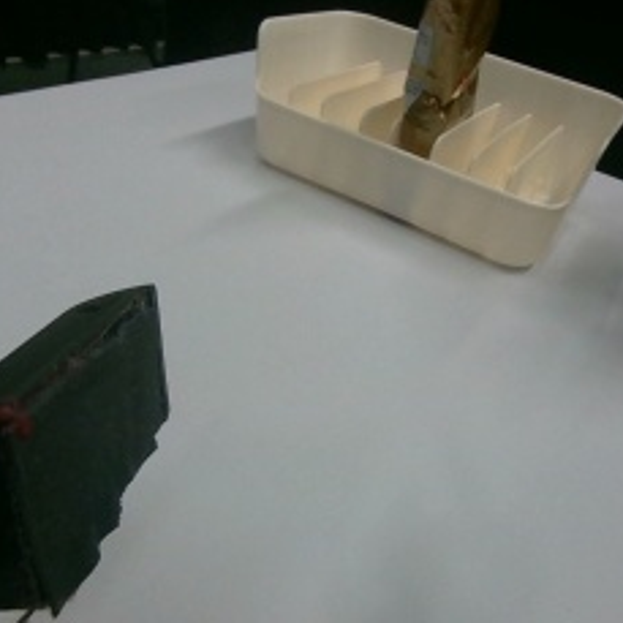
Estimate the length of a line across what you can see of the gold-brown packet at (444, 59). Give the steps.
Real span ≈ 4.1 cm
Edges: (415, 51), (478, 68)
Span in pixels = √((478 − 415)² + (68 − 51)²) = 65 px
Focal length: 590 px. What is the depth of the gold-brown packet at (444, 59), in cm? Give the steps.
Distance = focal length × real span / span in pixels = 590 × 4.1 / 65 = 37.2 cm
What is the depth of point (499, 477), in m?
0.24
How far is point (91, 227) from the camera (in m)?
0.32
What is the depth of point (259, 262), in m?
0.32
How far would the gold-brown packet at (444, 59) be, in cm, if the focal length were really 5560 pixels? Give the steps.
Distance = focal length × real span / span in pixels = 5560 × 4.1 / 65 = 350.7 cm
